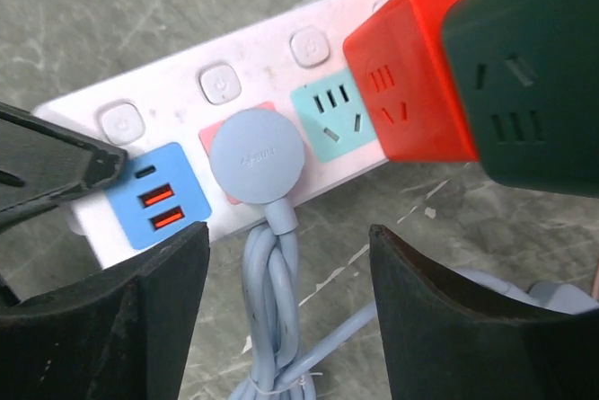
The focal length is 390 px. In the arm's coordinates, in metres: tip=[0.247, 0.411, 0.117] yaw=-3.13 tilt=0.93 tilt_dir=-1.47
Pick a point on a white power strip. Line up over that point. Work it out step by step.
White power strip: at (145, 110)
Where the gripper would land: (289, 230)
Error right in the image ≈ -0.056 m
Error up in the image ≈ 0.048 m
Image right, in the arm's axes = (cos(yaw), sin(yaw)) = (cos(-3.13), sin(-3.13)) = (-1.000, -0.012)
Image up, in the arm's axes = (-sin(yaw), cos(yaw)) = (0.012, -1.000)
Move = error right · image right + error up · image up = -0.056 · (-1.000, -0.012) + 0.048 · (0.012, -1.000) = (0.057, -0.047) m
New position = tip + move = (0.247, 0.411) + (0.057, -0.047) = (0.304, 0.364) m
Distance to move = √(0.057² + (-0.047)²) = 0.074 m
Lined up to begin with (within 0.02 m)? 0.074 ≥ 0.02, so no
